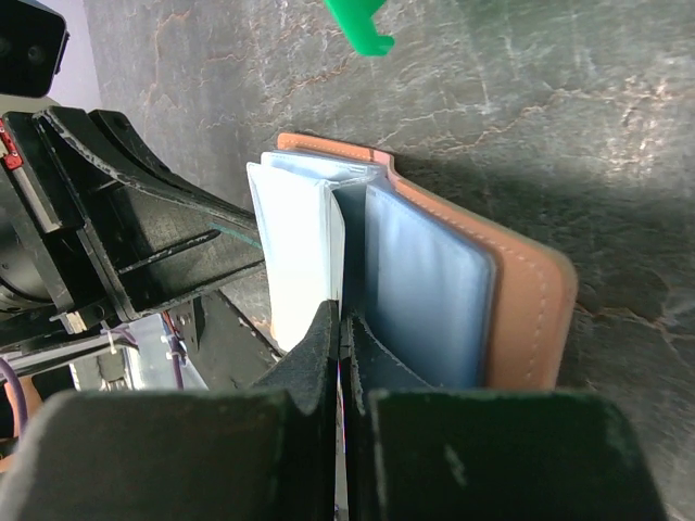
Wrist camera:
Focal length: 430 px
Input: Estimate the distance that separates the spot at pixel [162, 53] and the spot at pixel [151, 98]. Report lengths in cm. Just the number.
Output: 5.7
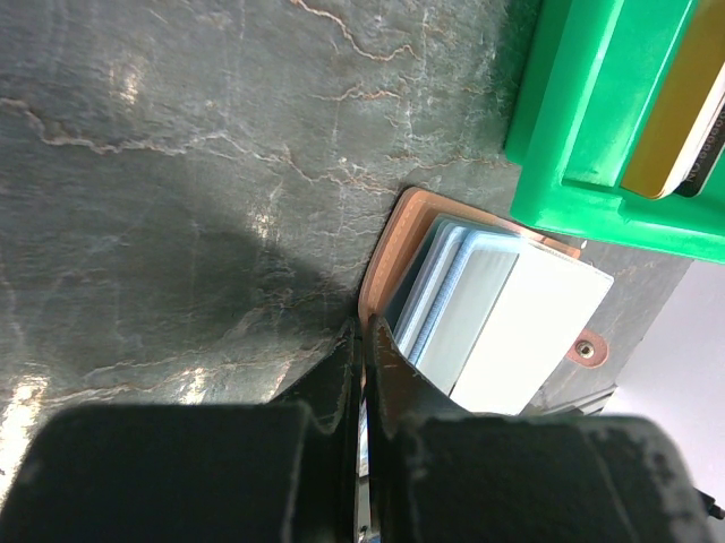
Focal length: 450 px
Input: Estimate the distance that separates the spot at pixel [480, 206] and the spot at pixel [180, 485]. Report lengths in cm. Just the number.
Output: 15.5
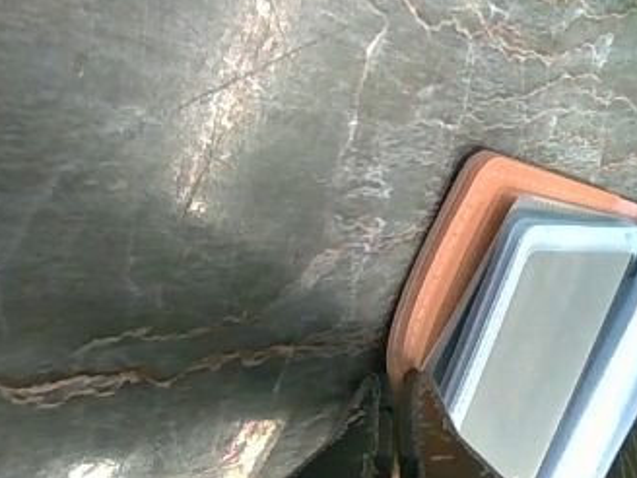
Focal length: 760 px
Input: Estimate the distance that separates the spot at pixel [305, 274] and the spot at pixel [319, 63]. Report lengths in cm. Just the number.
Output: 3.4
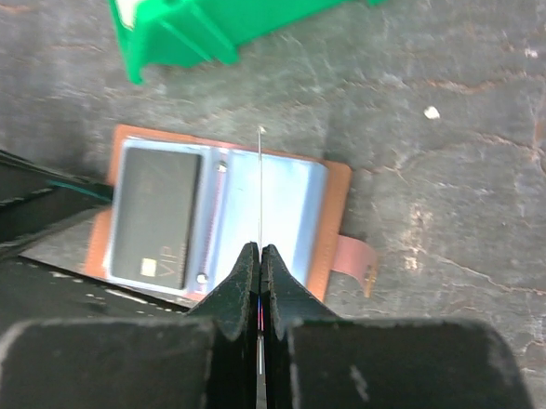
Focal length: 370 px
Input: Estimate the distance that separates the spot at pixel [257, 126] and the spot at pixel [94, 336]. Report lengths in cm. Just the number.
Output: 20.4
